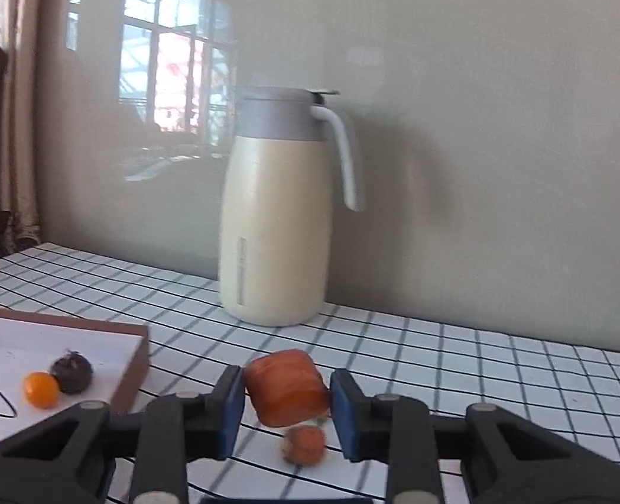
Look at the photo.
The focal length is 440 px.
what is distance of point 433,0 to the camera Roughly 51.0cm from the viewpoint.
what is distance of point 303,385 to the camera Roughly 13.4cm from the viewpoint.
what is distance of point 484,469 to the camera Roughly 7.0cm from the viewpoint.
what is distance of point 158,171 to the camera Roughly 69.6cm from the viewpoint.
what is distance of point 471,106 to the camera Roughly 53.2cm from the viewpoint.
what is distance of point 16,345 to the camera Roughly 38.9cm from the viewpoint.
